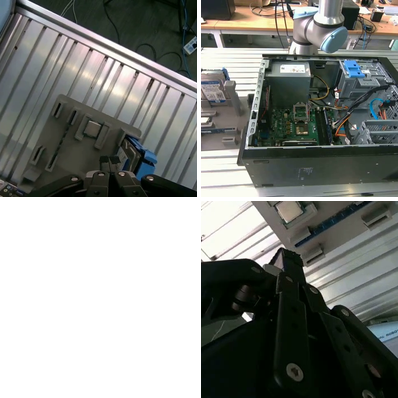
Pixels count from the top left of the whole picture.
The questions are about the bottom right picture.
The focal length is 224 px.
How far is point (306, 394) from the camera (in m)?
0.060
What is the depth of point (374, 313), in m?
0.454
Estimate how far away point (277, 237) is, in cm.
36.7
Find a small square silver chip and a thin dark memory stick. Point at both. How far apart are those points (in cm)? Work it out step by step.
Small square silver chip: pixel (289, 207), depth ≈ 33.2 cm
Thin dark memory stick: pixel (342, 217), depth ≈ 32.4 cm
Difference across the image ≈ 7.7 cm
Depth difference = 33.2 − 32.4 = 0.8 cm
Straight-line distance = √(difference across the image² + depth difference²) = √(7.7² + 0.8²) = 7.7 cm
